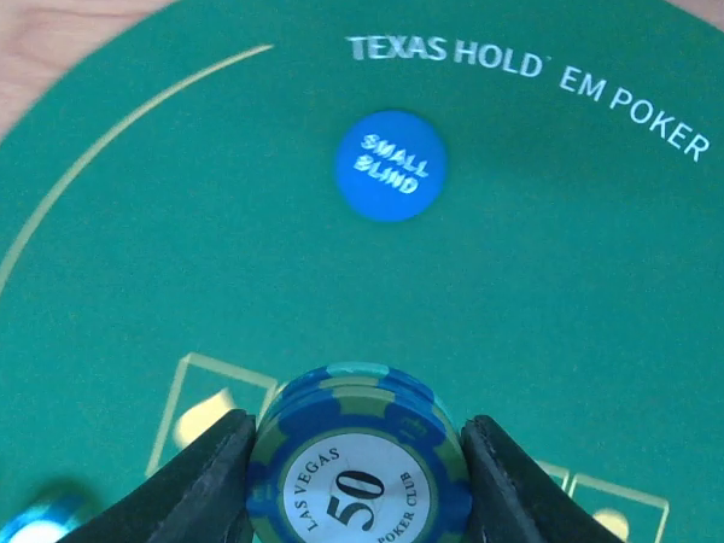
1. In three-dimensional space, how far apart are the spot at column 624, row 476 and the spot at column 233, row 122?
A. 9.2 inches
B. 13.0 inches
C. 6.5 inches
A.
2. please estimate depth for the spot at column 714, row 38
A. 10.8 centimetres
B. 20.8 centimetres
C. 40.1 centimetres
B.
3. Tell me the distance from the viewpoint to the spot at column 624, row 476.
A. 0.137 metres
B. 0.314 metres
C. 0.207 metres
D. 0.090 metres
C.
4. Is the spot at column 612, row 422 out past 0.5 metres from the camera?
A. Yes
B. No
B.
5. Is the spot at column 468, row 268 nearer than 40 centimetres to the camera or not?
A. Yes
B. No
A.
